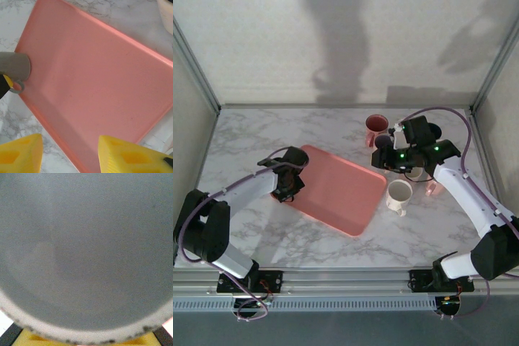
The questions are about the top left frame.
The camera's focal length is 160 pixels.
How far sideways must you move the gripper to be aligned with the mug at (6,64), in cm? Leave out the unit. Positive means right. -15.4
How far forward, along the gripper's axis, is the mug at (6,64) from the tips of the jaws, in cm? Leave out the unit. 28.3
